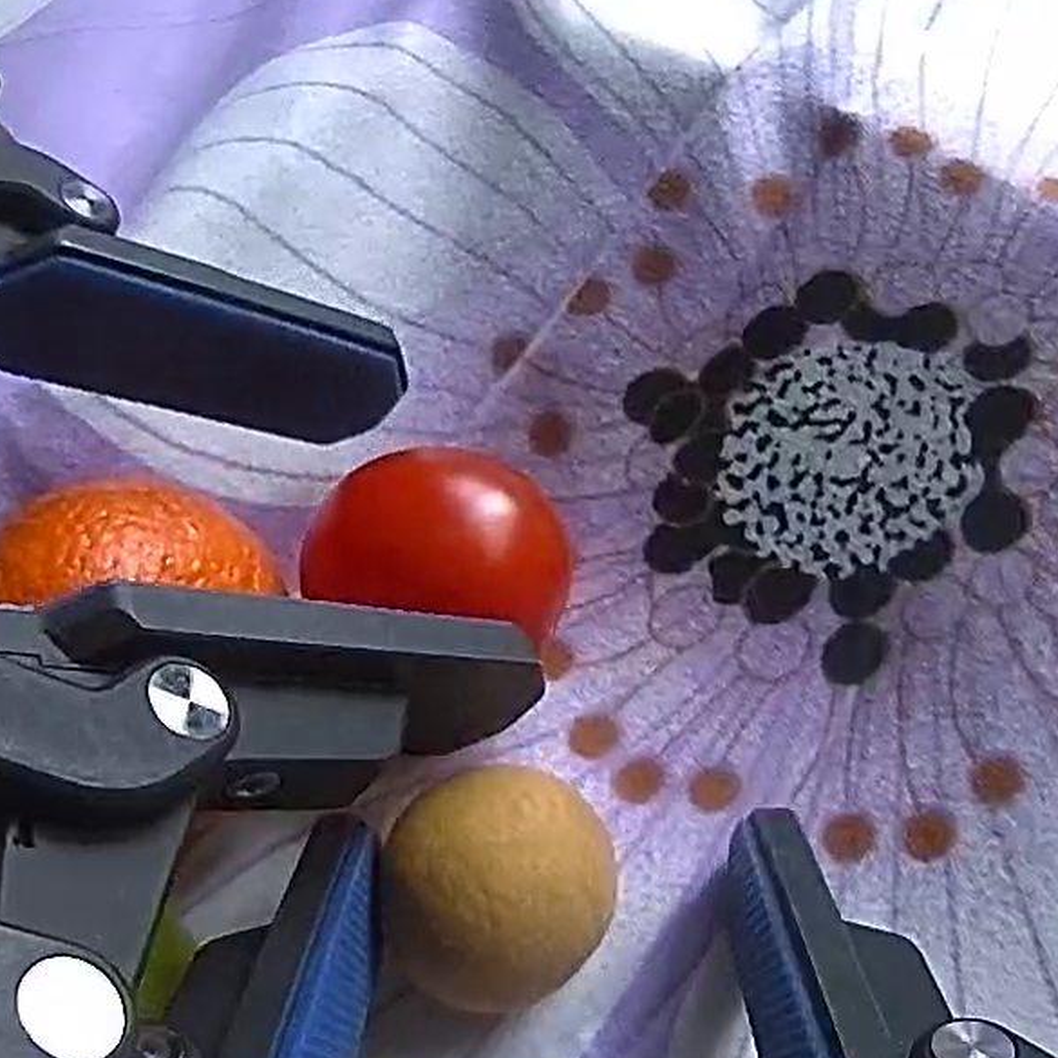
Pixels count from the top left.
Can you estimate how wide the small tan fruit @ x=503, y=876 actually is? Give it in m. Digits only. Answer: 0.024
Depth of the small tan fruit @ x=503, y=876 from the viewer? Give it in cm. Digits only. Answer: 11.0
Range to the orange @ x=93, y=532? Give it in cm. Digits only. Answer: 11.5
